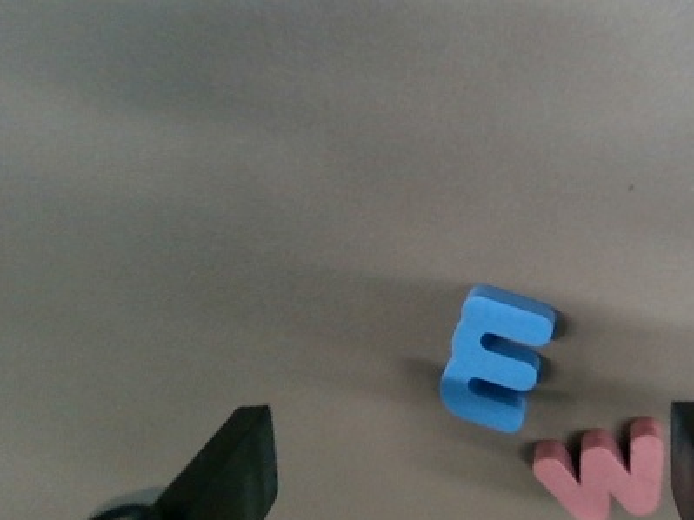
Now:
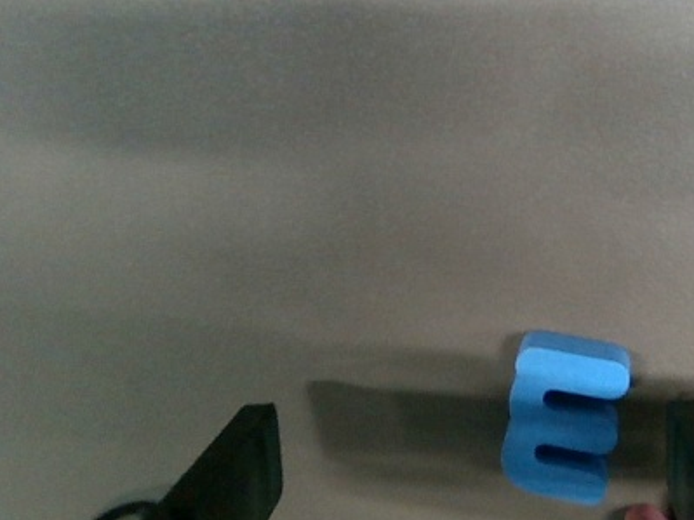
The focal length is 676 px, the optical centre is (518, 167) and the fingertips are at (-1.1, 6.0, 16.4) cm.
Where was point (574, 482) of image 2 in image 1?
[498, 412]
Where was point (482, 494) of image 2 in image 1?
[419, 415]
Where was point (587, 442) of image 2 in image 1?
[511, 380]
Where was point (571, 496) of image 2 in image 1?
[493, 423]
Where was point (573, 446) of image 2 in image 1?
[500, 381]
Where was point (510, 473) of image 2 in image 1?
[446, 399]
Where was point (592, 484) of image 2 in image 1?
[512, 415]
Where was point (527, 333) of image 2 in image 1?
[475, 285]
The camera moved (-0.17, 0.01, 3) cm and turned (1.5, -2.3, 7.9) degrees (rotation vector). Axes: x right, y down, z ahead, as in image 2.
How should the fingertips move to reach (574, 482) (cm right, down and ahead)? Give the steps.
In image 1: (498, 412)
Lens distortion: small
Corrected for the turn = (498, 412) rotated by (-1.5, 2.3, -7.9) degrees = (560, 431)
Parallax in y = 431 - 482 = -51 px
Pixels from centre = 431 - 167 = 264 px
Depth = (focal length · move down - pixels from centre · move ahead) / parallax = (676 · 0.01 - 264 · 3) / (-51) = (6.76 - 792) / (-51) = -785.24 / (-51) = 15.4 cm
Right of the camera = (x - centre x) · depth / focal length = (574 - 518) · 15.4 / 676 = 1.3 cm
Down from the camera = (y - centre y) · depth / focal length = (482 - 167) · 15.4 / 676 = 7.2 cm
From the fingertips = (right, down, depth) - fingertips = (1.3, 7.2, 15.4) - (-1.1, 6.0, 16.4) = (2.4, 1.2, -1.0) cm
Between the fingers? maybe
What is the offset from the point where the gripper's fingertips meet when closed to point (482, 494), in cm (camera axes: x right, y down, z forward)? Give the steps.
In image 1: (419, 415)
Lens distortion: small
Corrected for the turn = (419, 415) rotated by (-1.5, 2.3, -7.9) degrees = (482, 444)
Parallax in y = 444 - 494 = -50 px
Pixels from centre = 444 - 167 = 277 px
Depth = (focal length · move down - pixels from centre · move ahead) / parallax = (676 · 0.01 - 277 · 3) / (-50) = (6.76 - 831) / (-50) = -824.24 / (-50) = 16.5 cm
Right of the camera = (x - centre x) · depth / focal length = (482 - 518) · 16.5 / 676 = -0.9 cm
Down from the camera = (y - centre y) · depth / focal length = (494 - 167) · 16.5 / 676 = 8.0 cm
From the fingertips = (right, down, depth) - fingertips = (-0.9, 8.0, 16.5) - (-1.1, 6.0, 16.4) = (0.2, 2.0, 0.1) cm
Between the fingers? no
